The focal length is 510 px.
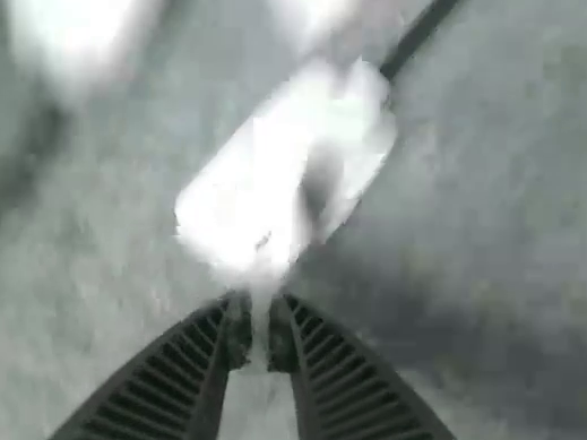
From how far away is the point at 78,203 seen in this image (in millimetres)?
139

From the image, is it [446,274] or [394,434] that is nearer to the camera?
[394,434]

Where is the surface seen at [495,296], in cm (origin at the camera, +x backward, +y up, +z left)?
(-14.7, -2.2, -5.7)

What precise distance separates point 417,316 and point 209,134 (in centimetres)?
7.7

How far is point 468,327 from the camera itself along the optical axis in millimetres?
147

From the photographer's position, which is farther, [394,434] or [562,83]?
[562,83]

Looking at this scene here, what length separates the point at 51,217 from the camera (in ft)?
0.456

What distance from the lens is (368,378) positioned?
0.102 metres

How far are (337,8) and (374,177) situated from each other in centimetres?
4.6

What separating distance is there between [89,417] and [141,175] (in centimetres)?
7.1

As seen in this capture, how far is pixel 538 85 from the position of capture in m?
0.145

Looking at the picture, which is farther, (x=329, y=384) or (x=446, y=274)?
(x=446, y=274)

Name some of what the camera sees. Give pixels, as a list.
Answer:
- blurred white block (284, 175)

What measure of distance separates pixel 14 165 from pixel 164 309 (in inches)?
2.20

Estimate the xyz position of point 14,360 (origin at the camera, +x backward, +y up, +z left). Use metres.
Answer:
(-0.140, -0.038, 0.077)

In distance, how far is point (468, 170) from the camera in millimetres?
145

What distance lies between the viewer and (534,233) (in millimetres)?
147

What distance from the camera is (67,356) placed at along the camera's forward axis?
141mm
